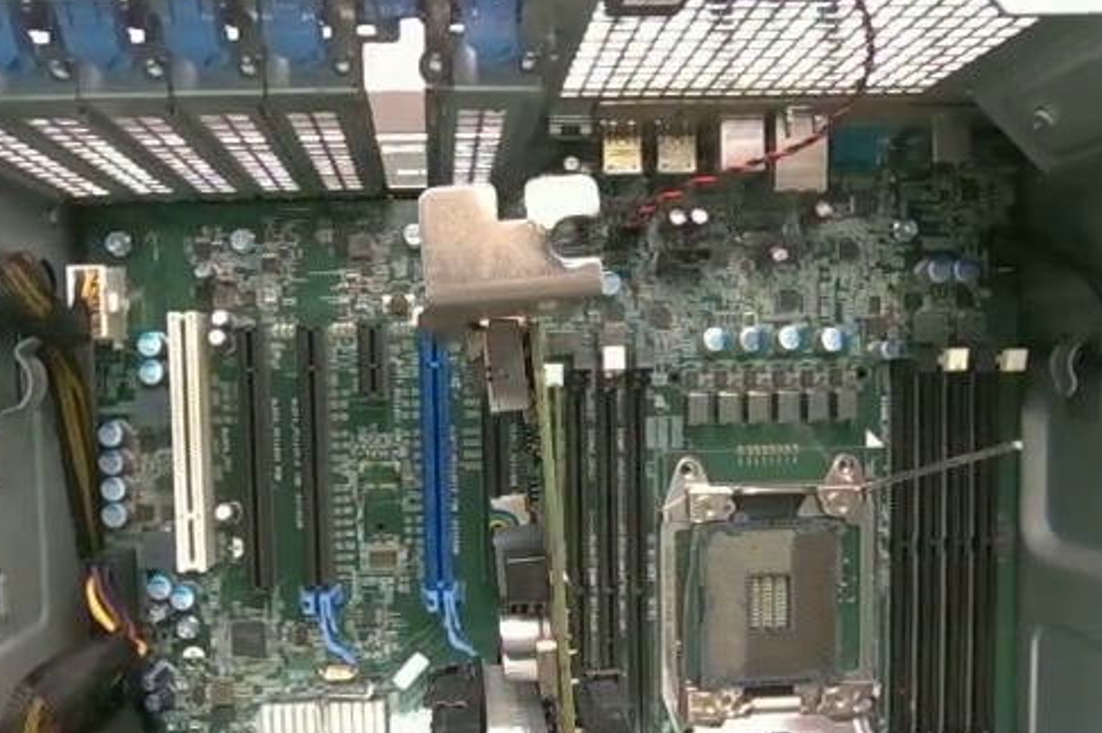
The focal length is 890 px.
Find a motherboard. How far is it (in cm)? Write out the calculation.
Position in the image: (329, 473)
Edge pixels: (103, 499), (988, 447)
Size in the image = √((988 − 103)² + (499 − 447)²) = 887 px
Real size ≈ 30.5 cm
Distance = focal length × real size ÷ size in the image = 890 × 30.5 ÷ 887 = 30.6 cm
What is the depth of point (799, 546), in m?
0.31
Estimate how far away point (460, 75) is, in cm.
19.4
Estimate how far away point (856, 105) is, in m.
0.28
